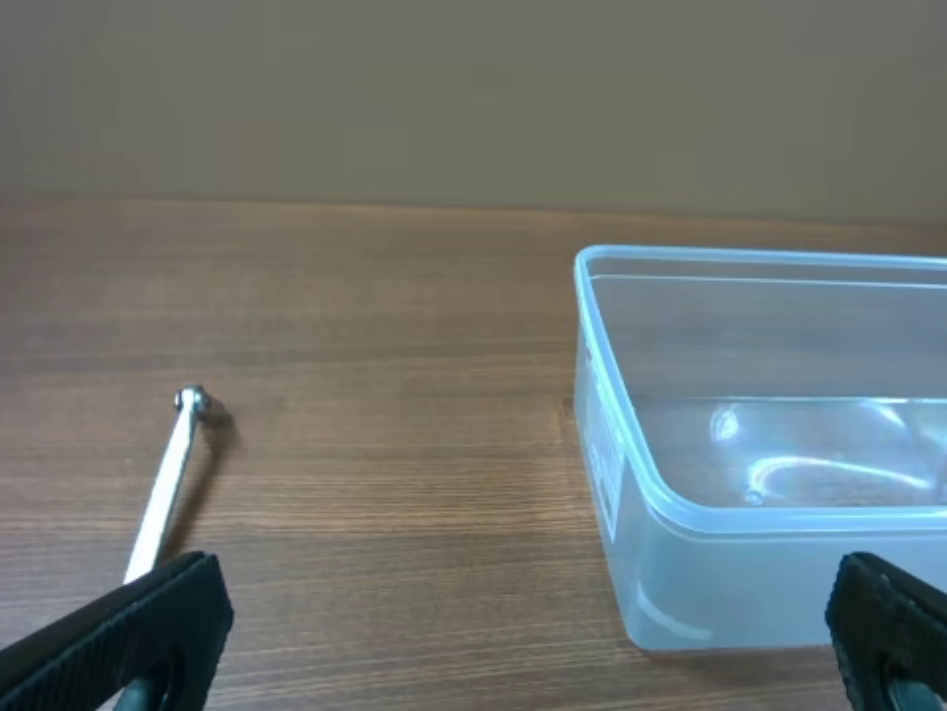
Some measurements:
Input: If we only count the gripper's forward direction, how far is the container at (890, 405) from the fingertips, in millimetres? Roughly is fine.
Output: 279
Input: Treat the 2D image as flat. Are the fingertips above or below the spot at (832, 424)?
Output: below
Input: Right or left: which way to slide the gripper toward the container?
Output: right
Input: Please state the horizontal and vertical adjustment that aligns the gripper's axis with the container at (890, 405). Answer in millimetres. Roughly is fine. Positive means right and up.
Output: 226, -133
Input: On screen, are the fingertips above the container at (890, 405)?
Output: no
